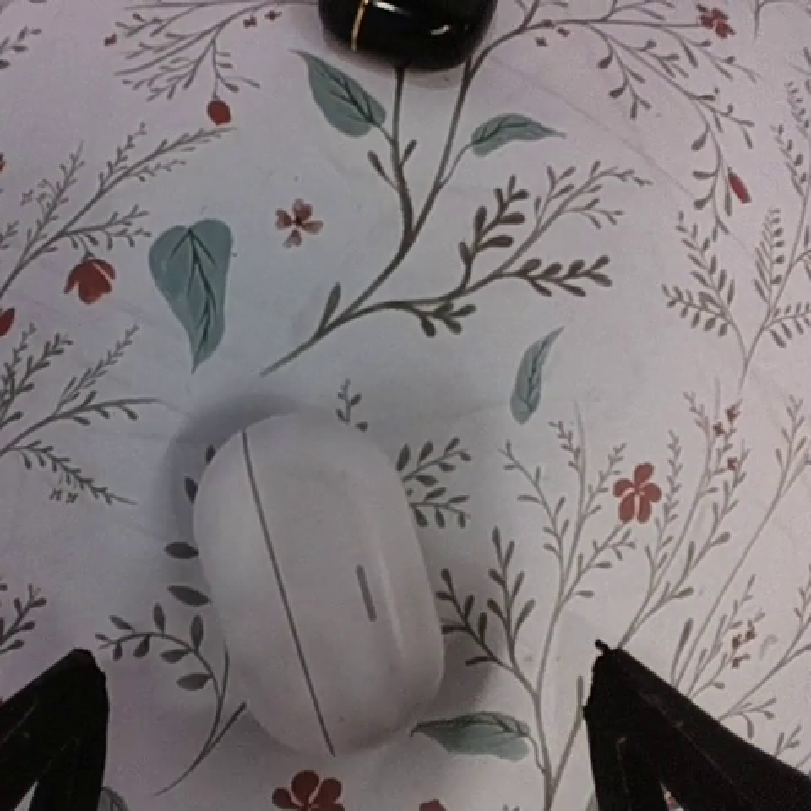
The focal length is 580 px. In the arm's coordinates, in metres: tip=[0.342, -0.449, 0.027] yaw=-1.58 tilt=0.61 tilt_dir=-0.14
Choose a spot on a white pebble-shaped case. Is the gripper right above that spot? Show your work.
White pebble-shaped case: pixel (318, 583)
Spot straight below the gripper: (348, 689)
Error right in the image ≈ -0.005 m
Error up in the image ≈ 0.020 m
Image right, in the arm's axes = (cos(yaw), sin(yaw)) = (cos(-1.58), sin(-1.58)) = (-0.009, -1.000)
Image up, in the arm's axes = (-sin(yaw), cos(yaw)) = (1.000, -0.009)
Move = error right × image right + error up × image up = -0.005 × (-0.009, -1.000) + 0.020 × (1.000, -0.009) = (0.020, 0.005) m
Goal = tip + move = (0.342, -0.449) + (0.020, 0.005) = (0.362, -0.444) m
Length of the move = √(0.020² + 0.005²) = 0.021 m
Lined up (within 0.02 m)? 0.021 ≥ 0.02, so no
